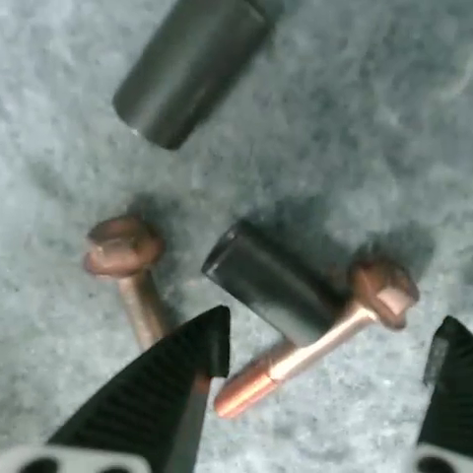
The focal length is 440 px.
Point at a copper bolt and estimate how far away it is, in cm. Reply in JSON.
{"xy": [125, 246], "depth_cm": 11.5}
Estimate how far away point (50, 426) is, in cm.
15.5
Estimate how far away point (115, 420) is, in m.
0.083
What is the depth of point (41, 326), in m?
0.139
